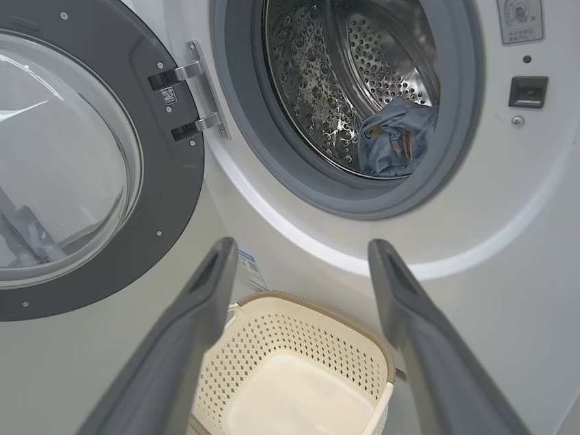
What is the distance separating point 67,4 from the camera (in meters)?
0.34

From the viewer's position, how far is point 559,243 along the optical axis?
0.811ft

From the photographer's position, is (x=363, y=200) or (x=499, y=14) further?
(x=363, y=200)

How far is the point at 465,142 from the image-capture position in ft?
0.88

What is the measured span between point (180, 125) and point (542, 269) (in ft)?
1.41

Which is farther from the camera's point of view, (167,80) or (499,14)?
(167,80)

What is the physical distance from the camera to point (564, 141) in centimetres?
21.2

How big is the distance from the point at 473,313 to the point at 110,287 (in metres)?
0.48

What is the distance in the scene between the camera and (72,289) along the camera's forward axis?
463mm

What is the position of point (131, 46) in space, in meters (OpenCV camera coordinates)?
(-0.185, -0.199, 0.384)

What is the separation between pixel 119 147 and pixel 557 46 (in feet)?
1.40

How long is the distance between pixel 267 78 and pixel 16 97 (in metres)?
0.29

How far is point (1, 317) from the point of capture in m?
0.44

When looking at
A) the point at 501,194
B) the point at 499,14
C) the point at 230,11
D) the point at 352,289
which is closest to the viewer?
the point at 499,14

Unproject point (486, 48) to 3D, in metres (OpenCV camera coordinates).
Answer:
(0.133, -0.115, 0.225)

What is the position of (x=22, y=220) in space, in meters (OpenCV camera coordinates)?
(-0.325, 0.004, 0.397)

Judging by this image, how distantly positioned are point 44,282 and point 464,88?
527mm

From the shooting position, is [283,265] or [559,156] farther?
[283,265]

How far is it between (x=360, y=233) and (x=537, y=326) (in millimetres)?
199

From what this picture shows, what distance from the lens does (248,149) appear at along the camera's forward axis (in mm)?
478

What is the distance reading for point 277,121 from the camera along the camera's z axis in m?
0.49

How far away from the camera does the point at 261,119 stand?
465 millimetres

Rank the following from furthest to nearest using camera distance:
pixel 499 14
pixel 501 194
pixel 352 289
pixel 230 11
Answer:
pixel 352 289, pixel 230 11, pixel 501 194, pixel 499 14
